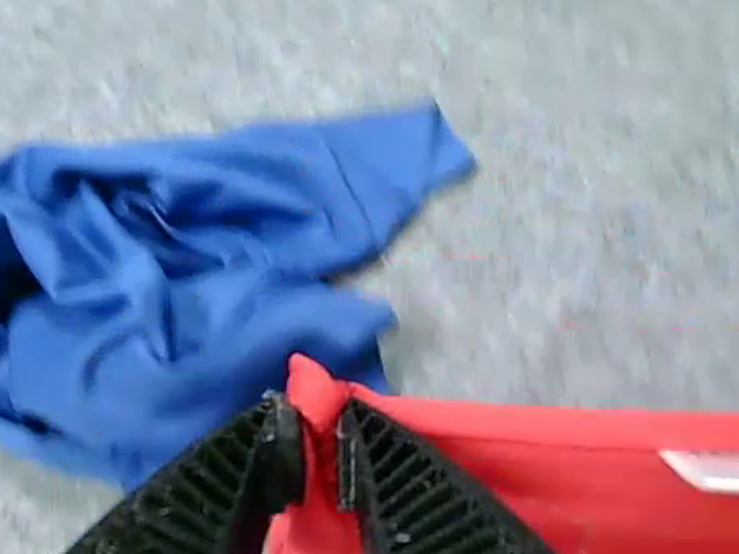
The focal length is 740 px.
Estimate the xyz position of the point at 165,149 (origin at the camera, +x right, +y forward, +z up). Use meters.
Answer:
(-0.095, 0.342, 0.059)

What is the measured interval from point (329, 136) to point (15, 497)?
0.716 ft

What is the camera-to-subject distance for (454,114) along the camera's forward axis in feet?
1.321

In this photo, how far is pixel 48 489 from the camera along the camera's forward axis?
294 mm

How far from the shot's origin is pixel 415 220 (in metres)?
0.369

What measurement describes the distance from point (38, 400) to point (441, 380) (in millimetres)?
168

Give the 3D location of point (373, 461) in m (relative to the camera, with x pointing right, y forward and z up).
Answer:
(0.001, 0.118, -0.030)

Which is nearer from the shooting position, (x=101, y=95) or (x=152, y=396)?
(x=152, y=396)

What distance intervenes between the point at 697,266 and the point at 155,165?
0.260m

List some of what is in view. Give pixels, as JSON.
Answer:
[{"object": "crumpled blue shirt", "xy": [135, 274]}]

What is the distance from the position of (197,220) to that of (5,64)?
0.162 meters

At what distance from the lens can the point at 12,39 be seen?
41.2cm

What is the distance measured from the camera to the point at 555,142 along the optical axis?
397mm

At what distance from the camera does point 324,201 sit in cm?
35.3

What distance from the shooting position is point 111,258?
12.25 inches

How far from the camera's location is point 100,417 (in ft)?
0.875

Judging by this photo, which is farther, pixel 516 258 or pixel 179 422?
pixel 516 258
